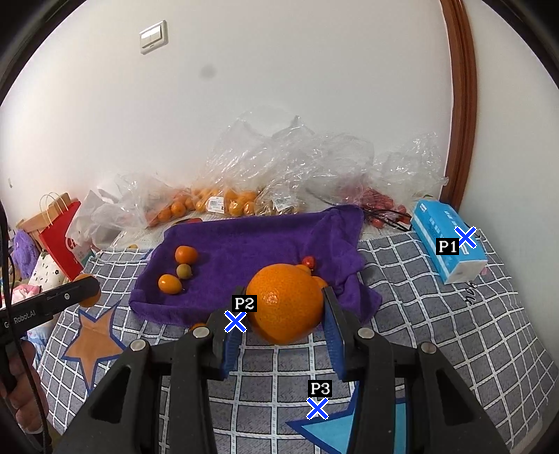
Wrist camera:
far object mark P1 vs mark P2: mark P1
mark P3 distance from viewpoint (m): 0.171
